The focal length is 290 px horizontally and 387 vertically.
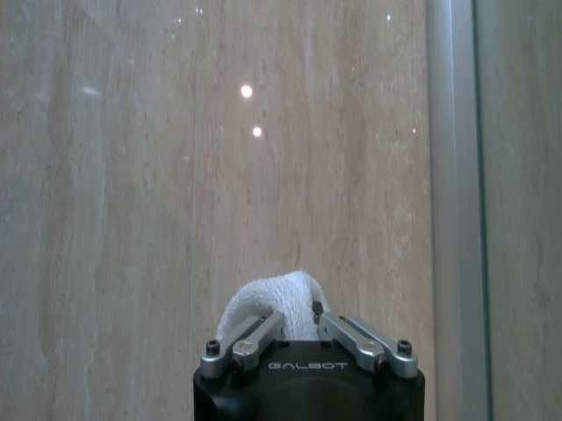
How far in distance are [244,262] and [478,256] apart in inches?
8.12

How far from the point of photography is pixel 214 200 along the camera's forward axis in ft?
0.897

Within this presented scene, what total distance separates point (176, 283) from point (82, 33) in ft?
0.695

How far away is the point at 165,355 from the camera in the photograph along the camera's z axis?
26.5 cm

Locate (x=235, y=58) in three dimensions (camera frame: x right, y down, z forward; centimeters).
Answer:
(-4.9, -11.9, 28.3)

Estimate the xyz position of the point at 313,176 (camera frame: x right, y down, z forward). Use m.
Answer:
(0.027, -0.029, 0.275)

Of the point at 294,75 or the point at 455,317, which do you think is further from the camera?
the point at 294,75

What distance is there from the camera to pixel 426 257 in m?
0.269

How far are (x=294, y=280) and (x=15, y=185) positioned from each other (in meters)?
0.281

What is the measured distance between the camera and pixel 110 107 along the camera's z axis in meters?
0.278

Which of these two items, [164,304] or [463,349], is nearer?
[463,349]

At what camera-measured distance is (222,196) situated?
10.78 inches

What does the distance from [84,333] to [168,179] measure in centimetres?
13.3

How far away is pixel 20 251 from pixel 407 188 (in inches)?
14.66

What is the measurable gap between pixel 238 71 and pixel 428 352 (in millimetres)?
271

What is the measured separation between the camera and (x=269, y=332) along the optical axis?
152 mm

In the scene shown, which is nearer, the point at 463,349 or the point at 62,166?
the point at 463,349

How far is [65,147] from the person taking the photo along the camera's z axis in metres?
0.274

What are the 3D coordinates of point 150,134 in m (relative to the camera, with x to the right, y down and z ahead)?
(-0.132, -0.060, 0.277)

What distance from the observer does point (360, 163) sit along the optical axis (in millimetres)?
277

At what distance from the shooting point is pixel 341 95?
281 mm
